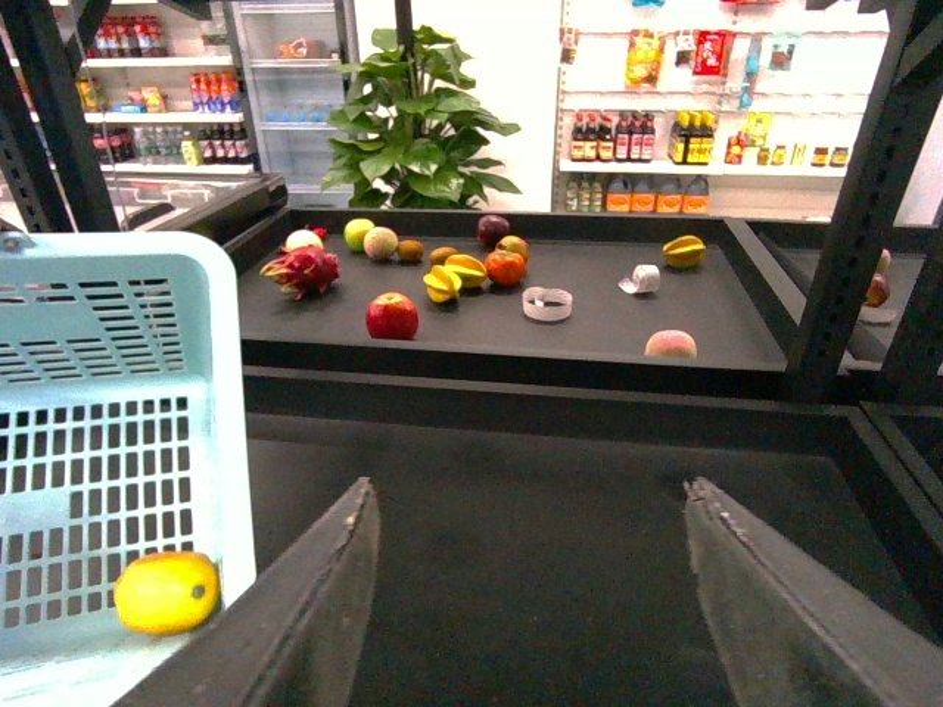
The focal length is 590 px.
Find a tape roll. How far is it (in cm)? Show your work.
Pixel: (545, 302)
Endpoints: (522, 304), (572, 304)
Apparent span = 572 - 522 = 50 px
Physical span ≈ 9.8 cm
Distance = focal length · physical span / apparent span = 590 · 9.8 / 50 = 115.6 cm
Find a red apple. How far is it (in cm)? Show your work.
Pixel: (391, 314)
Endpoints: (366, 315), (419, 315)
Apparent span = 419 - 366 = 53 px
Physical span ≈ 9.5 cm
Distance = focal length · physical span / apparent span = 590 · 9.5 / 53 = 105.8 cm
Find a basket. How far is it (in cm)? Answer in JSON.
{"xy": [120, 367], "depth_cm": 48.1}
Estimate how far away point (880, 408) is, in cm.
76.0
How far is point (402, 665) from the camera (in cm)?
54.0
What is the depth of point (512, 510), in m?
0.698
